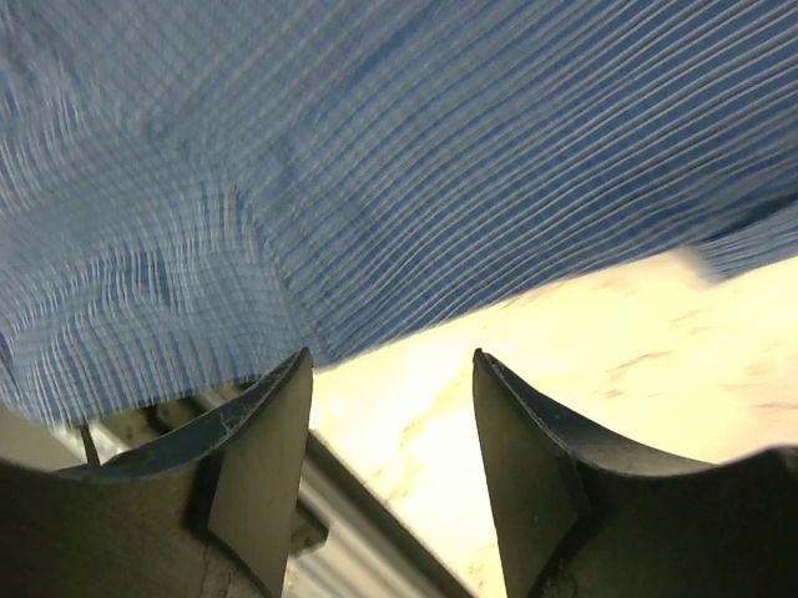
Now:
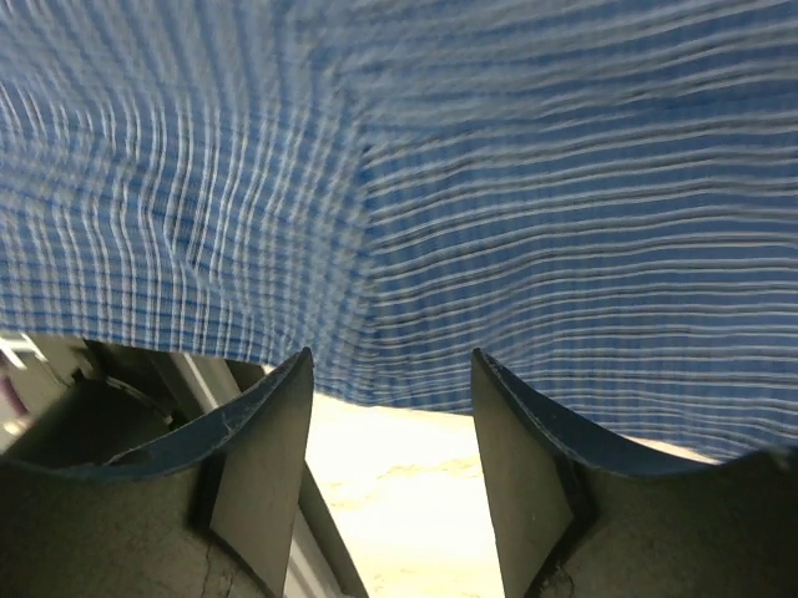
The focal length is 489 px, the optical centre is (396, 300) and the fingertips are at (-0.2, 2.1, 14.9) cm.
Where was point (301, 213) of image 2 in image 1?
[217, 247]
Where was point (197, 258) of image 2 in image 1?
[177, 310]
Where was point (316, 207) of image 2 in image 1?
[224, 239]
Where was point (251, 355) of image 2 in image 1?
[247, 375]
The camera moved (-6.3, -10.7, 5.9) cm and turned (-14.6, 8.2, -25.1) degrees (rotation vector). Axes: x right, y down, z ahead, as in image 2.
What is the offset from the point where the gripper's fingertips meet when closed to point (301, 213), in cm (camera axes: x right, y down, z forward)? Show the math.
Match in image 1: (217, 247)
Lens distortion: small
Without the rotation = (217, 247) rotated by (14.6, -8.2, 25.1) degrees = (191, 9)
Disparity in y = 9 - 213 = -204 px
Pixels from centre = 9 - 300 = -291 px
Depth = (focal length × move down - pixels from centre × move ahead) / disparity = (489 × (-10.7) - (-291) × 5.9) / (-204) = (-5232.3 - (-1716.9)) / (-204) = -3515.4 / (-204) = 17.2 cm
Right of the camera = (x - centre x) × depth / focal length = (301 - 396) × 17.2 / 489 = -3.3 cm
Down from the camera = (y - centre y) × depth / focal length = (213 - 300) × 17.2 / 489 = -3.1 cm
Offset = (right, down, depth) - fingertips = (-3.3, -3.1, 17.2) - (-0.2, 2.1, 14.9) = (-3.1, -5.2, 2.3) cm
Is that point where the fingertips would close? no
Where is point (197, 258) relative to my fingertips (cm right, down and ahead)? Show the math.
Match in image 1: (177, 310)
Lens distortion: small
Without the rotation = (177, 310) rotated by (14.6, -8.2, 25.1) degrees = (121, 57)
Disparity in y = 57 - 258 = -201 px
Pixels from centre = 57 - 300 = -243 px
Depth = (focal length × move down - pixels from centre × move ahead) / disparity = (489 × (-10.7) - (-243) × 5.9) / (-201) = (-5232.3 - (-1433.7)) / (-201) = -3798.6 / (-201) = 18.9 cm
Right of the camera = (x - centre x) × depth / focal length = (197 - 396) × 18.9 / 489 = -7.7 cm
Down from the camera = (y - centre y) × depth / focal length = (258 - 300) × 18.9 / 489 = -1.6 cm
Offset = (right, down, depth) - fingertips = (-7.7, -1.6, 18.9) - (-0.2, 2.1, 14.9) = (-7.5, -3.7, 4.0) cm
Is that point where the fingertips would close? no
